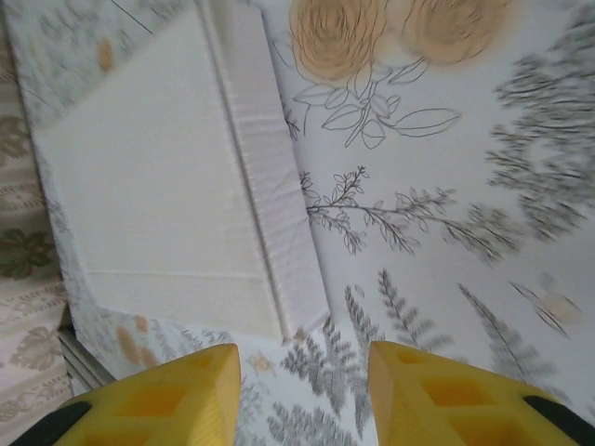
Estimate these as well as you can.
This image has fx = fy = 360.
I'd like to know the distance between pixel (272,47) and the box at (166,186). 7.5cm
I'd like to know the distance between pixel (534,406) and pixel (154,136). 15.8cm
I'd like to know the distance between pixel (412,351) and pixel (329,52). 10.4cm
